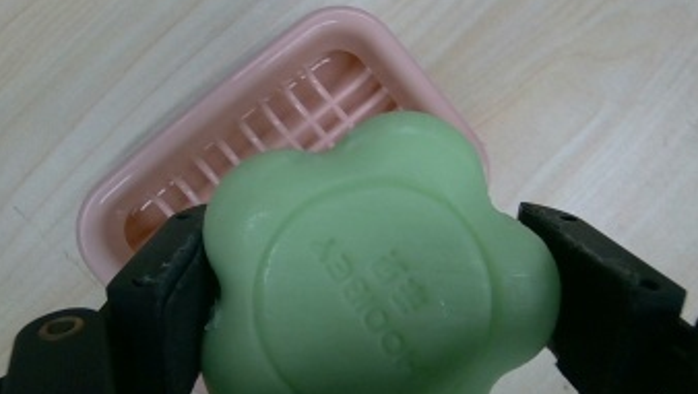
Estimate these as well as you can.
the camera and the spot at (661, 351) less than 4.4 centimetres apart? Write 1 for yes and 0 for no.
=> 0
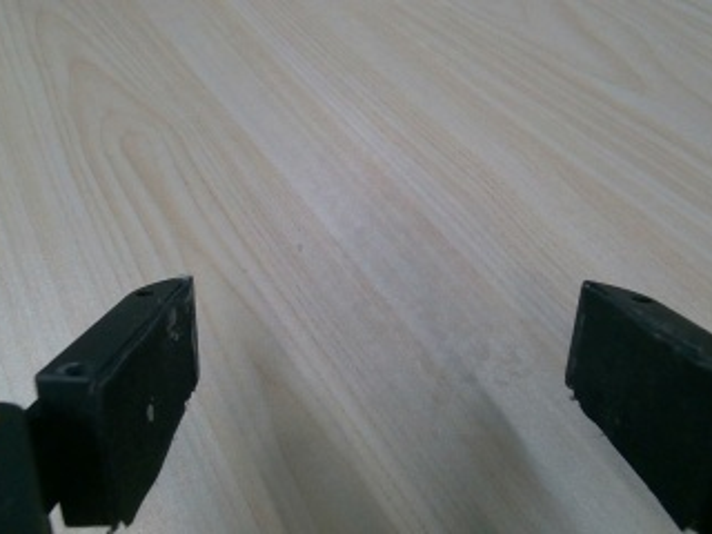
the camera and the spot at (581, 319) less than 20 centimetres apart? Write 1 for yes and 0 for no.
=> 1
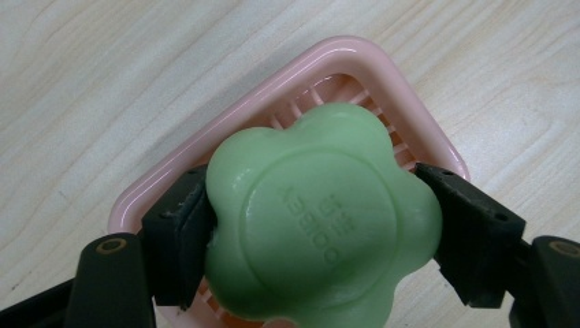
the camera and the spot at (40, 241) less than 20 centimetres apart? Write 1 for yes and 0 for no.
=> 1
